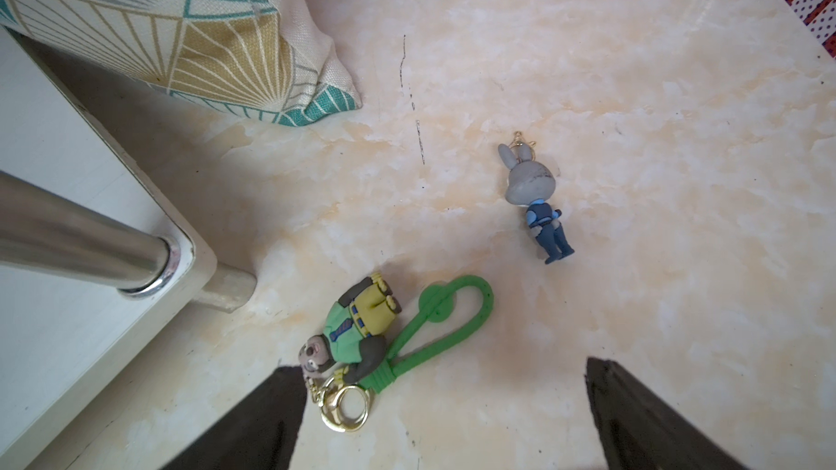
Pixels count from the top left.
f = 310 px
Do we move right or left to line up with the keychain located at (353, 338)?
Left!

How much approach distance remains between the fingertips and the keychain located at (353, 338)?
I'd say 6.7 cm.

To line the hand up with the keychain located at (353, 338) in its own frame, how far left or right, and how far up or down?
Move the gripper 5.4 cm to the left and 5.3 cm down.

